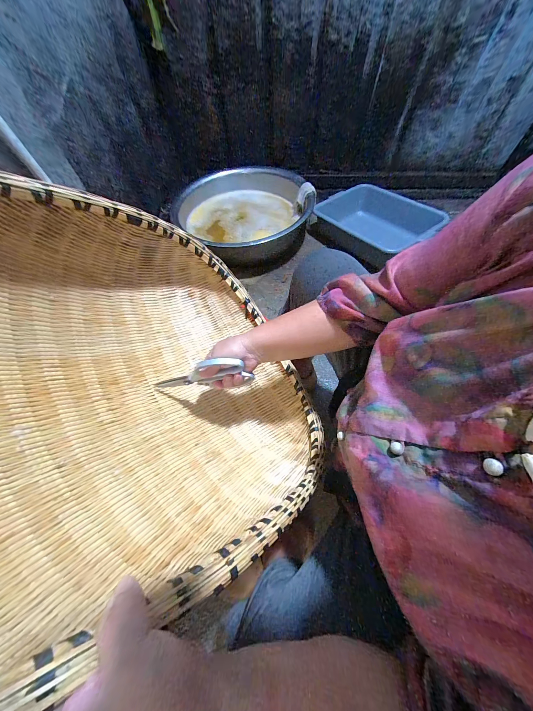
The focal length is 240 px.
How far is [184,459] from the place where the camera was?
0.423 metres

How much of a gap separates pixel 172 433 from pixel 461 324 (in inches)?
17.91

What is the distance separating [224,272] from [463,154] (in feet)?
5.018

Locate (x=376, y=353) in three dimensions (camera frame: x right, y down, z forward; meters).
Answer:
(0.122, -0.002, 0.266)

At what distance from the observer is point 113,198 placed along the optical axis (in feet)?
3.039

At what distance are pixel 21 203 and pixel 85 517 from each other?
402 millimetres

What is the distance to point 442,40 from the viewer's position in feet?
2.652

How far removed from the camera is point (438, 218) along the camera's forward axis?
3.841 ft

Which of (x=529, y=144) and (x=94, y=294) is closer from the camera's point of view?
(x=94, y=294)

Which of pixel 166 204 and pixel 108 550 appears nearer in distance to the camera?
pixel 108 550

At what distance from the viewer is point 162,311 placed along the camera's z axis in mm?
574

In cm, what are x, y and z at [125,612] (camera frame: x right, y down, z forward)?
(-9.4, 17.1, 16.0)

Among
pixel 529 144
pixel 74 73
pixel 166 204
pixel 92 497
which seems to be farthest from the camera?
pixel 166 204

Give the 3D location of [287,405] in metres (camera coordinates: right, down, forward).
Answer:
(0.049, 0.114, 0.541)

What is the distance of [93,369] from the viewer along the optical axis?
422mm

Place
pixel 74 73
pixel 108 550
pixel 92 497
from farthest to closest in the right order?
pixel 74 73, pixel 92 497, pixel 108 550

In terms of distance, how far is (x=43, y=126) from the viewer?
633 mm

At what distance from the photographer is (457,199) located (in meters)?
1.391

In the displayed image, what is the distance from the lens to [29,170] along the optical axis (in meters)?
0.593

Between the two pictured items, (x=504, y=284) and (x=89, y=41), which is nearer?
(x=504, y=284)

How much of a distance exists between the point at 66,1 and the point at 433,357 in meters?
1.280

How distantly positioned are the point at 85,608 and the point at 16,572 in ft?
0.229

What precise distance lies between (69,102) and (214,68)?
717 millimetres
